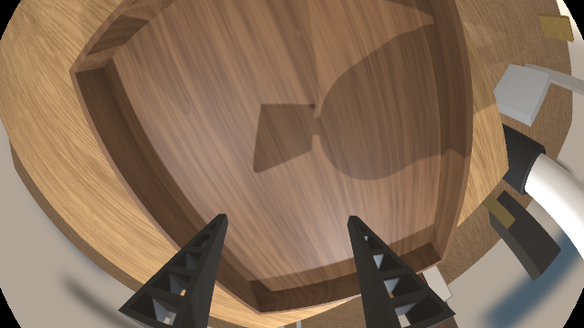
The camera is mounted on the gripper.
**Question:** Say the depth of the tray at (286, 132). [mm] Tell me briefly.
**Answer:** From the viewpoint of this photo, the tray at (286, 132) is 125 mm away.

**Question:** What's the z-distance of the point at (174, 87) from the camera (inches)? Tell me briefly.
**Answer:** From where the picture was taken, the point at (174, 87) is about 4.2 in away.

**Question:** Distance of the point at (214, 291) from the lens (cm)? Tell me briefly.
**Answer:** From where the picture was taken, the point at (214, 291) is about 23.4 cm away.

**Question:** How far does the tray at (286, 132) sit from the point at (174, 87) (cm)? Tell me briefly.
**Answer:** The distance separating the point at (174, 87) and the tray at (286, 132) is roughly 8.2 cm.

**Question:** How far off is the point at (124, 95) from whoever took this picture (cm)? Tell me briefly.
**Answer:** From the lens, the point at (124, 95) is about 10.5 cm away.

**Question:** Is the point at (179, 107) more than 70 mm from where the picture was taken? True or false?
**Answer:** true

